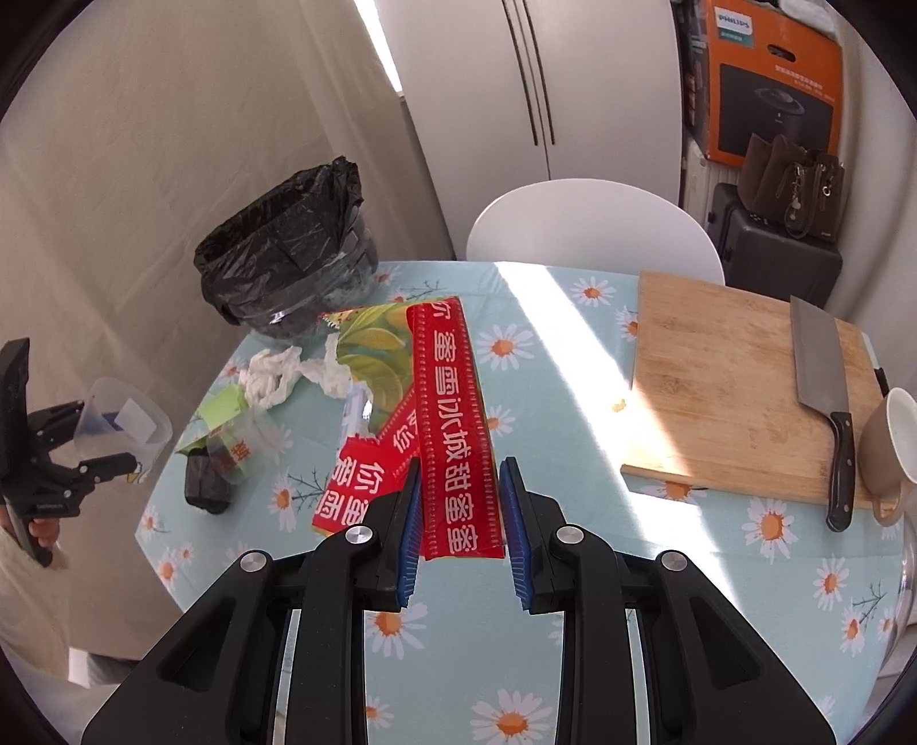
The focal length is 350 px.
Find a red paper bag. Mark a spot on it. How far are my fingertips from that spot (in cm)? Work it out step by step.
Where the fingertips would meet: at (460, 478), depth ≈ 12.9 cm
Red paper bag: at (456, 435), depth ≈ 11.9 cm
Forward = object depth − fingertip depth = 11.9 − 12.9 = -1.0 cm
Right of the fingertips ≈ -0.1 cm
Down from the fingertips ≈ -1.8 cm
Total distance = √(forward² + right² + down²) = √((-1.0)² + (-0.1)² + (-1.8)²) = 2.1 cm
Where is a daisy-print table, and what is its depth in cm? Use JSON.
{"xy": [573, 366], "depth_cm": 33.7}
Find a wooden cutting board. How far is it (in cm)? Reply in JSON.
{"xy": [717, 389], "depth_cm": 26.0}
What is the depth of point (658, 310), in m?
0.328
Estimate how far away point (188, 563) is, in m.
0.299
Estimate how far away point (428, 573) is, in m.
0.255
